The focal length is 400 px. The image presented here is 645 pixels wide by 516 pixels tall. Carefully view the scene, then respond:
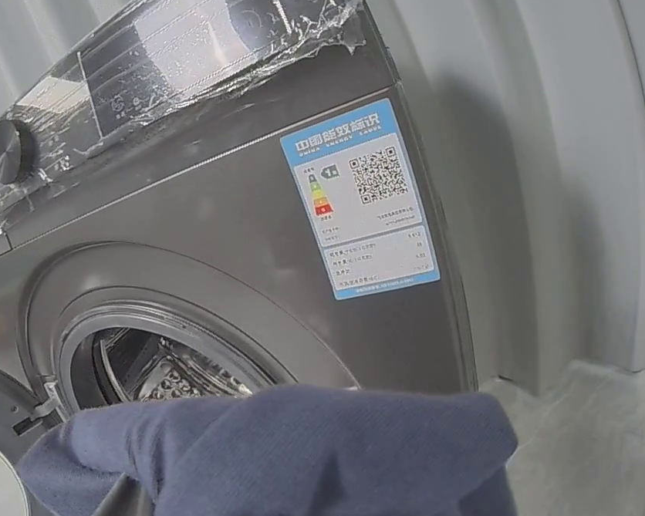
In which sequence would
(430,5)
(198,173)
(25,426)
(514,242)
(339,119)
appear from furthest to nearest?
(514,242), (430,5), (25,426), (198,173), (339,119)

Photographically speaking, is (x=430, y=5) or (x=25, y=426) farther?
(x=430, y=5)

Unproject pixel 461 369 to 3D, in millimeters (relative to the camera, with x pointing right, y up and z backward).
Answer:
(97, -73, -278)

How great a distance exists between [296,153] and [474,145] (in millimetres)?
634

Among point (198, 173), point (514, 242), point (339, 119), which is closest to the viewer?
point (339, 119)

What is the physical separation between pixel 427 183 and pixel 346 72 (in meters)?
0.076

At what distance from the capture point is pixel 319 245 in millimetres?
262

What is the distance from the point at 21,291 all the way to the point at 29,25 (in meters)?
0.871

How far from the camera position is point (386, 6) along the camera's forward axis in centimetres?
71.4

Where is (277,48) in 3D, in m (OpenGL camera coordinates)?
(-0.019, 0.114, -0.206)

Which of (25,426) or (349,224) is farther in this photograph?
(25,426)

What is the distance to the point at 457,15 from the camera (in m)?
0.660

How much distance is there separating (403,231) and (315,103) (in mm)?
90

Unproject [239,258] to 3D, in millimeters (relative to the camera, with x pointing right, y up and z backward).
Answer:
(-57, 0, -279)

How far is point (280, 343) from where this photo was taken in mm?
310

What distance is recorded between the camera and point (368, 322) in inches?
10.90

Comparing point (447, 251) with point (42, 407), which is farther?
point (42, 407)

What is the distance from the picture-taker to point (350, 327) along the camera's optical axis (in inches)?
11.10

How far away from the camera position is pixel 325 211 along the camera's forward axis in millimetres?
251

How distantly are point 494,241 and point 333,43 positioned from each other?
0.727 metres

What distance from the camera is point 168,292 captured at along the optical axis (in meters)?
0.319

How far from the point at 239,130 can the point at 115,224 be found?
13.3 centimetres

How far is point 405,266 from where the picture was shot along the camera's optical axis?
25.6cm
